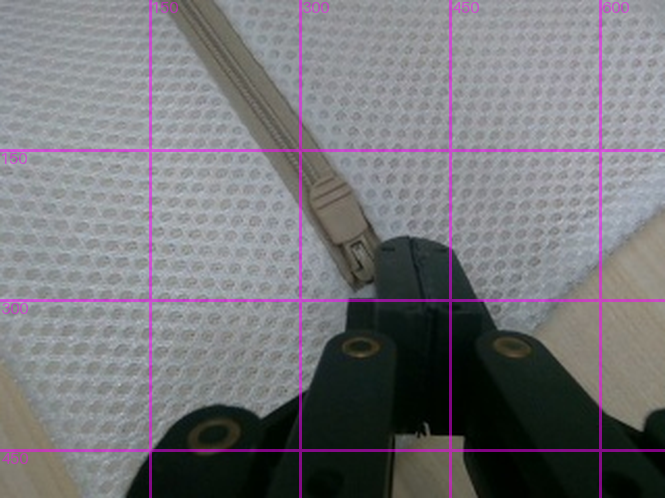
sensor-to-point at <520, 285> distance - 11.3 centimeters
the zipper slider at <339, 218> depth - 11.0 centimeters
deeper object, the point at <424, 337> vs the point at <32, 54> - The point at <32, 54>
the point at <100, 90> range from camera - 12.9 centimeters
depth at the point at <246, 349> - 10.0 centimeters
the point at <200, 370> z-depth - 10.5 centimeters
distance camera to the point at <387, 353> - 6.2 centimeters
